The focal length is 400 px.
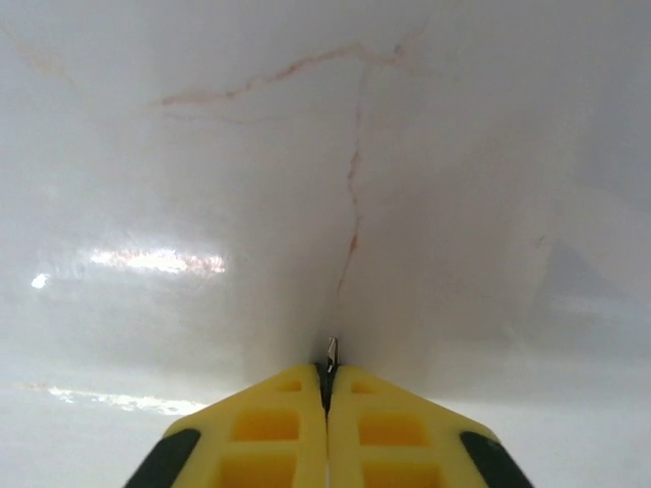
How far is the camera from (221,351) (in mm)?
93

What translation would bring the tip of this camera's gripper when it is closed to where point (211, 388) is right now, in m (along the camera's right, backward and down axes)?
(-0.029, -0.004, 0.002)

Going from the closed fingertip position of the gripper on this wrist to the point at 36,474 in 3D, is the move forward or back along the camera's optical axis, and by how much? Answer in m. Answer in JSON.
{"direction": "forward", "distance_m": 0.019}

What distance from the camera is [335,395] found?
0.075m

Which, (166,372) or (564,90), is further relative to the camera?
(166,372)

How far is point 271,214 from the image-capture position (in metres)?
0.080

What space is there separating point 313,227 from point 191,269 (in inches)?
1.10

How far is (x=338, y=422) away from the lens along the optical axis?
0.067 meters

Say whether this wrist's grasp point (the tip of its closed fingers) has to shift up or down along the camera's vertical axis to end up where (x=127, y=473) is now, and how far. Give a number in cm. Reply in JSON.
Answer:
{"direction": "down", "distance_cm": 3.1}

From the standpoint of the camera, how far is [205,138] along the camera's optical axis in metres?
0.074

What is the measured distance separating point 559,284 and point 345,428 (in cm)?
5.5

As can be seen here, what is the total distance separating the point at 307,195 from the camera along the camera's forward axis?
0.078m

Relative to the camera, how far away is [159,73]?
0.229ft

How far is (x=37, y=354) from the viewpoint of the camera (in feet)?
0.313

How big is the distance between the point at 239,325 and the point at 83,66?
0.059m

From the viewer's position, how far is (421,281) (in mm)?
85

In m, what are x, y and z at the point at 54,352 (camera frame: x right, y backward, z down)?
(-0.065, -0.095, 0.026)

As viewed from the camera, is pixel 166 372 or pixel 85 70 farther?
pixel 166 372

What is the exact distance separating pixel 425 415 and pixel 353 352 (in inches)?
1.05

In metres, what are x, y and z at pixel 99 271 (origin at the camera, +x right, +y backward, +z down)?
(-0.048, -0.086, 0.006)

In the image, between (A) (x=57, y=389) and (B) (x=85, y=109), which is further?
(A) (x=57, y=389)

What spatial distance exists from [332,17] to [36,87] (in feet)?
0.178

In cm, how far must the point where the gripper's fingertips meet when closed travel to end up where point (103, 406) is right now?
5.9

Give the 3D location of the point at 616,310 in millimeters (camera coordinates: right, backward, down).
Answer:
(64, -87, 15)
